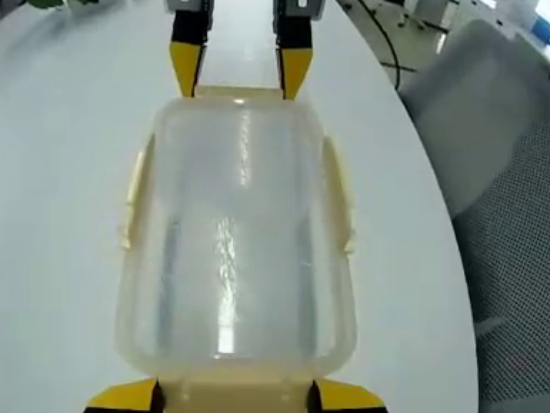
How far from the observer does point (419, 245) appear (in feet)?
0.843

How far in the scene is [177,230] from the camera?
187 mm

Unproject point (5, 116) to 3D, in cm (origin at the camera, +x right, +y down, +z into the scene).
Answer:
(-40.5, -15.6, 31.0)

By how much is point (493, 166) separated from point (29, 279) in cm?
47.1

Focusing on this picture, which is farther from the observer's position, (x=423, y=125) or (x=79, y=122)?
(x=423, y=125)

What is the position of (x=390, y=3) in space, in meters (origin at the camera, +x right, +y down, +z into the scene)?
(1.388, -2.401, 2.765)

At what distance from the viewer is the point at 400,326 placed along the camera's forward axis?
0.699 feet

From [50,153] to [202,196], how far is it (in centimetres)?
22.7

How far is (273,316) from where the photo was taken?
0.172 metres

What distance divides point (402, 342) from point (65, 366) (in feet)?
0.869

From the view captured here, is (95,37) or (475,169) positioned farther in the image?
(95,37)

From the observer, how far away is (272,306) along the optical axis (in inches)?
6.90

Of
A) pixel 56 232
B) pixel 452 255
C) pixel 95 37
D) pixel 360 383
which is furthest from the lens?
pixel 95 37

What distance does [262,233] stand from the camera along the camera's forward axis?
7.55 inches

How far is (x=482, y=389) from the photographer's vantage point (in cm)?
19.3

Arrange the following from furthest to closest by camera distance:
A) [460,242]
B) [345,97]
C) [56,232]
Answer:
[345,97] > [460,242] > [56,232]

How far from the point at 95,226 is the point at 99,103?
0.610 ft

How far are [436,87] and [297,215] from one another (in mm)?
295

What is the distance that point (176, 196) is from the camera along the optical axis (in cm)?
19.3

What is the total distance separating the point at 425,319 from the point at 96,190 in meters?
0.316

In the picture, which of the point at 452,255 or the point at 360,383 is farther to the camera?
the point at 452,255

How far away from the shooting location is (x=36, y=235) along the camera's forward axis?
0.219m

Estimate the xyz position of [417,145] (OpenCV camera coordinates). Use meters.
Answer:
(0.173, -0.078, 0.333)
